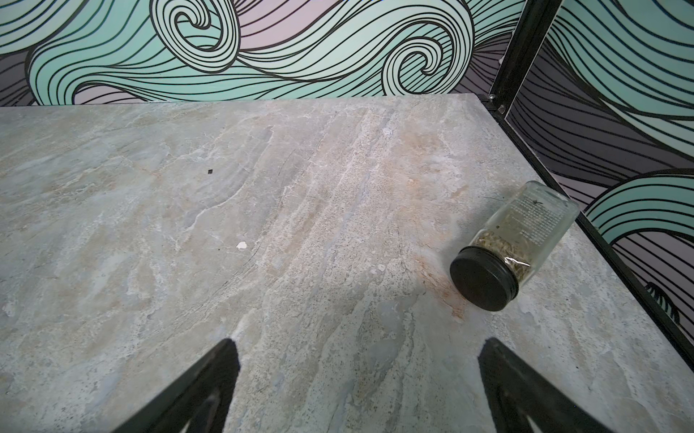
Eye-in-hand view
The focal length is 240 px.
| the jar near (514, 246) ahead of fingertips along the approach axis | 0.075 m |
| the jar near (514, 246) lateral side vs the fingertips | right |
